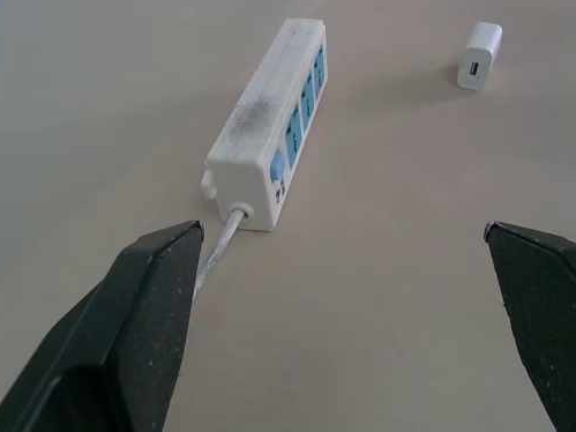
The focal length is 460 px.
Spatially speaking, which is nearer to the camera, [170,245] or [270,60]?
[170,245]

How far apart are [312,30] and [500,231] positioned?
259mm

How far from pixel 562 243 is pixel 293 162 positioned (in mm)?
216

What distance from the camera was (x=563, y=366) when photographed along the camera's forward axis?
0.074 m

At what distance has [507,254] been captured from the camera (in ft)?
0.294

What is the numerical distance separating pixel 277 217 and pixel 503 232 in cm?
19.1

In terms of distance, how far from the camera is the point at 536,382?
0.270ft

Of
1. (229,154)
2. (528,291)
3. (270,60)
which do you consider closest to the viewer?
(528,291)

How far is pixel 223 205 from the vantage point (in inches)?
9.95

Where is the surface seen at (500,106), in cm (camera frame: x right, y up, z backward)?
(16.1, 8.3, -33.7)

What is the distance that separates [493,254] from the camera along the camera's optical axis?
9.7cm

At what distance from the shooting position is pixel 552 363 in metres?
0.077

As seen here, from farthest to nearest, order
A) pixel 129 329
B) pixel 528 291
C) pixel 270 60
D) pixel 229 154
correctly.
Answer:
pixel 270 60 > pixel 229 154 > pixel 528 291 > pixel 129 329

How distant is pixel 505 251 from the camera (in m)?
0.090

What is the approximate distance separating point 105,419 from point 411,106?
32.4 cm

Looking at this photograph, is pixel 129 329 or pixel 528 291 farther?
pixel 528 291

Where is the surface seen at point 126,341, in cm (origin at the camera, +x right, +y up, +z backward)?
(-2.2, -1.7, -6.2)

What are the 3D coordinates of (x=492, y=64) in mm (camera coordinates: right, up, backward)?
(157, 117, -341)

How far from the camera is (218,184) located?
0.242 meters

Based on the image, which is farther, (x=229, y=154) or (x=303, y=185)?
(x=303, y=185)

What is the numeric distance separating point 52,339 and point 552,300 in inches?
3.08

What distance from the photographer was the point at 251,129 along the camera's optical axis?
24.3 centimetres
